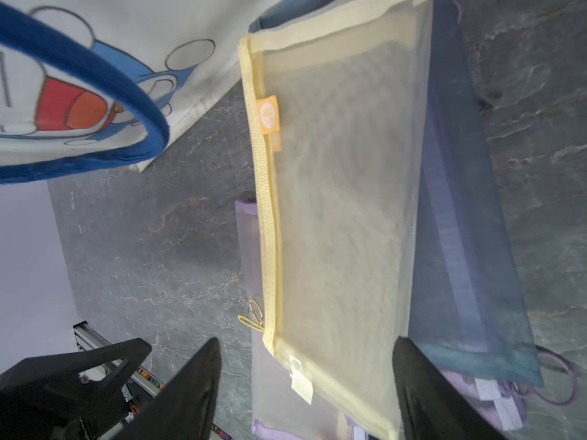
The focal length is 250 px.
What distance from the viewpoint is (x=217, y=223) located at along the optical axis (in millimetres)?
266

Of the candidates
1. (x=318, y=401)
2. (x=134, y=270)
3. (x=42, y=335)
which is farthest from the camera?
(x=42, y=335)

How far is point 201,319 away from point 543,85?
0.36 metres

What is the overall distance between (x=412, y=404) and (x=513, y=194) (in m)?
0.11

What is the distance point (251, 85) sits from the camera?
0.16 metres

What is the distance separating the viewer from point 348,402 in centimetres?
18.2

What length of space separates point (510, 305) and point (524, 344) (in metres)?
0.02

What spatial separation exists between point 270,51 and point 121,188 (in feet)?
1.09

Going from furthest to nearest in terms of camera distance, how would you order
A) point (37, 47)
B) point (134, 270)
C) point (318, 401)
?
1. point (134, 270)
2. point (318, 401)
3. point (37, 47)

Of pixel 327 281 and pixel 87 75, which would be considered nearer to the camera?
pixel 87 75

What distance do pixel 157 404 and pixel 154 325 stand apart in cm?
39.8

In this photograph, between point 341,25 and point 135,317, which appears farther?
point 135,317

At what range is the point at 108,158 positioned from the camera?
0.19 metres

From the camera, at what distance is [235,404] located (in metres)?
0.31

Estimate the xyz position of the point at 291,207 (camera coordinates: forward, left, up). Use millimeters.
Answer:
(183, 1, 9)

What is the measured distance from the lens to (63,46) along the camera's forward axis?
0.315 ft

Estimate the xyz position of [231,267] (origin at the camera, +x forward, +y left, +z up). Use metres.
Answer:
(0.266, 0.065, -0.046)

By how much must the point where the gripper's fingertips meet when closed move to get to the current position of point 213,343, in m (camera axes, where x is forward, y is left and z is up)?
(0.002, 0.036, 0.004)

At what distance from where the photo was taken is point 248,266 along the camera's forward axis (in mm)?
249

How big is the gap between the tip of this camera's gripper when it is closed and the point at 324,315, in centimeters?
9.3

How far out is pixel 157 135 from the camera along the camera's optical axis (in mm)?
155

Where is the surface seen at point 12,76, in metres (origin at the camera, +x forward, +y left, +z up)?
(0.119, 0.129, 0.062)

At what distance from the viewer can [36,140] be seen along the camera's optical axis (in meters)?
0.17

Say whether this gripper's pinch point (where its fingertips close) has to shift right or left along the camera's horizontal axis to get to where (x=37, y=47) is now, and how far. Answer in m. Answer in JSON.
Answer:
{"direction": "left", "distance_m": 0.096}

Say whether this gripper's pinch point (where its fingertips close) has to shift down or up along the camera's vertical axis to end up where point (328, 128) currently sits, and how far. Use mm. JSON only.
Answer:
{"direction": "up", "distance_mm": 104}

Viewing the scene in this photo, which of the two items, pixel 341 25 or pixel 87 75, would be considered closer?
pixel 87 75

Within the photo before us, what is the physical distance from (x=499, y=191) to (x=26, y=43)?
0.683ft
